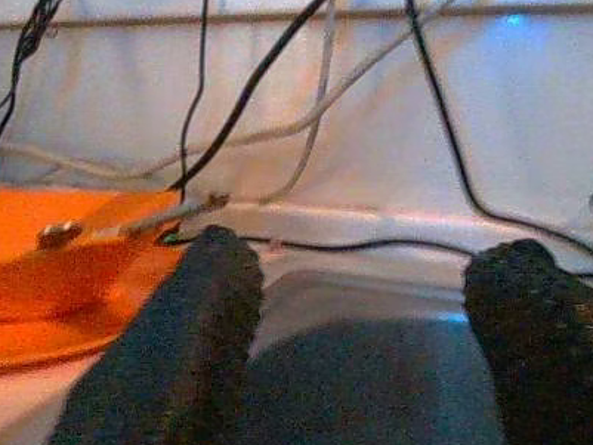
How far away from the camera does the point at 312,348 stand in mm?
386

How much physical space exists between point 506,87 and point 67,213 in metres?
0.354

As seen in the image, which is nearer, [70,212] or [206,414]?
[206,414]

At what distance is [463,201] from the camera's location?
472 mm

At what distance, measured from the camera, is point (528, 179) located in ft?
1.460

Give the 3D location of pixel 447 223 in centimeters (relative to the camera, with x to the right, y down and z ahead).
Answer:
(12.4, 0.1, 47.8)

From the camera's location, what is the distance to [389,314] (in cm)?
40.5

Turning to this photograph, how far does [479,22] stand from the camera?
431mm

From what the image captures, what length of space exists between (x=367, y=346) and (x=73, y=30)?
426mm

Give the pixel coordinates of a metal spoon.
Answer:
[117, 223]

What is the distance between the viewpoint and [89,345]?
34.2 cm

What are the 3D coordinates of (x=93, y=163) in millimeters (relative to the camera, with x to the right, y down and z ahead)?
(-205, -61, 607)

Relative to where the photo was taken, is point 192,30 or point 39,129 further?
point 39,129

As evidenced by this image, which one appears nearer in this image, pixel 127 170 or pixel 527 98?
pixel 527 98

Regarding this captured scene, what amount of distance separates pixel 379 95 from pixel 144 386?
1.418 feet

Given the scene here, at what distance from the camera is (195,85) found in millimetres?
536

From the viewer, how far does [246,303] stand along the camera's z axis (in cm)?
8.8

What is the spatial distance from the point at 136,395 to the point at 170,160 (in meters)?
0.500
